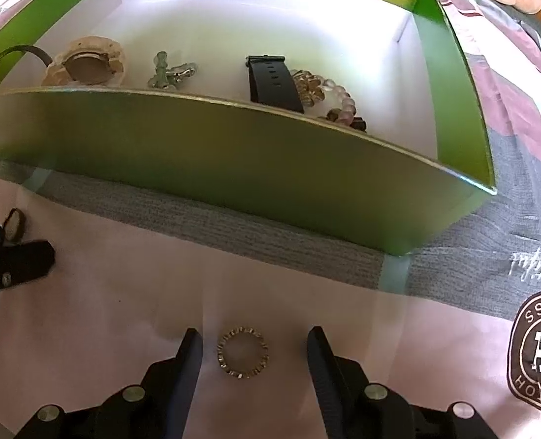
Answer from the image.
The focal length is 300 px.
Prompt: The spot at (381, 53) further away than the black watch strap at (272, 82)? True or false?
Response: true

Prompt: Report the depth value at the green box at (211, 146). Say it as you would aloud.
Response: one hundred one millimetres

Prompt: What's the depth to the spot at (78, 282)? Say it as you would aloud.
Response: one hundred twenty-six millimetres

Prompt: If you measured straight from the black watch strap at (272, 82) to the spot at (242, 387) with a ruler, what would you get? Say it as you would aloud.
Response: one hundred thirty-nine millimetres

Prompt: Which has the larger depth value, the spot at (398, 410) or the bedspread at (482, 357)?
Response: the bedspread at (482, 357)

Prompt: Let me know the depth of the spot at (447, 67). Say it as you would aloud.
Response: one hundred twenty-four millimetres

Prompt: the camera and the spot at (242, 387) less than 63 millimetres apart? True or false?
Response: false

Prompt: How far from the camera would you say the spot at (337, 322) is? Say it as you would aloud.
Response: one hundred twenty-nine millimetres

